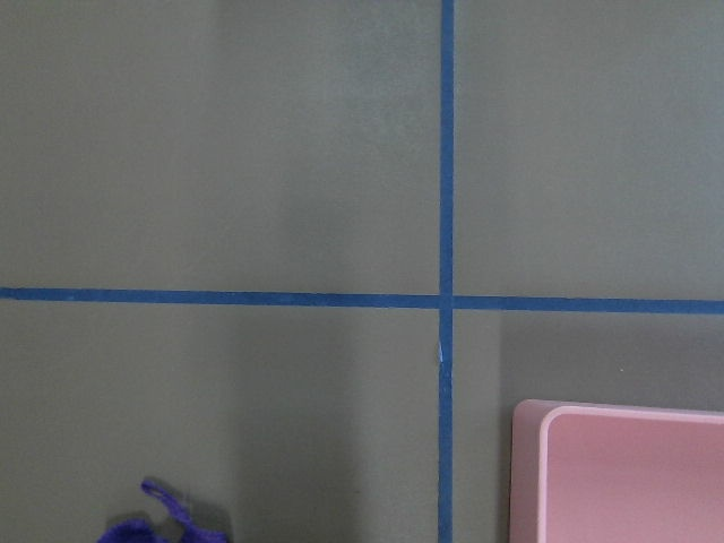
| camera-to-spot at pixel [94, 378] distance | 15.8 inches. |
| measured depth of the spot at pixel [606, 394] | 15.0 inches. |
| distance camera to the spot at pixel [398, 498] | 15.0 inches. |
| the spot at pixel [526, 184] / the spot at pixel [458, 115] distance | 3.0 inches. |
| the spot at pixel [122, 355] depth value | 15.8 inches. |
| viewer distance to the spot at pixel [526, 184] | 15.7 inches. |
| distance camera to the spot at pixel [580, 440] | 14.7 inches. |
